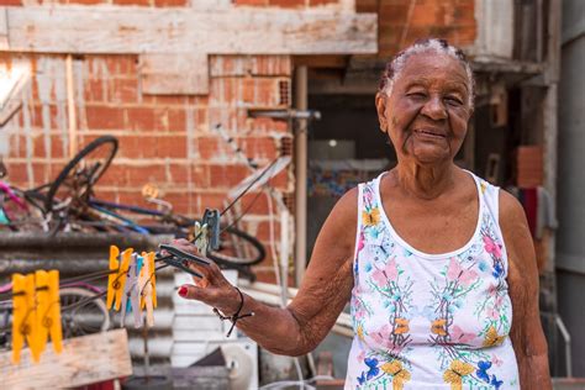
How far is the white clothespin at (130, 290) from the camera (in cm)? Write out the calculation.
Edges: (135, 252), (135, 326)
True span: about 17.8 cm
Span in pixels = 326 - 252 = 74 px
Focal length: about 550 px
Distance = focal length * true span / span in pixels = 550 * 17.8 / 74 = 132.3 cm
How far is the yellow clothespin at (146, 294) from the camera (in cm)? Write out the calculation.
Edges: (146, 252), (148, 327)
True span: about 18.6 cm
Span in pixels = sqrt((148 - 146)^2 + (327 - 252)^2) = 75 px
Distance = focal length * true span / span in pixels = 550 * 18.6 / 75 = 136.4 cm
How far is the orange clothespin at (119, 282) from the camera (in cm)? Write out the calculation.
Edges: (118, 247), (108, 310)
True span: about 15.0 cm
Span in pixels = sqrt((118 - 108)^2 + (310 - 247)^2) = 64 px
Distance = focal length * true span / span in pixels = 550 * 15.0 / 64 = 128.9 cm
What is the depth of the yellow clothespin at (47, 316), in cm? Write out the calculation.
Edges: (53, 270), (55, 352)
True span: about 16.3 cm
Span in pixels = sqrt((55 - 53)^2 + (352 - 270)^2) = 82 px
Distance = focal length * true span / span in pixels = 550 * 16.3 / 82 = 109.3 cm
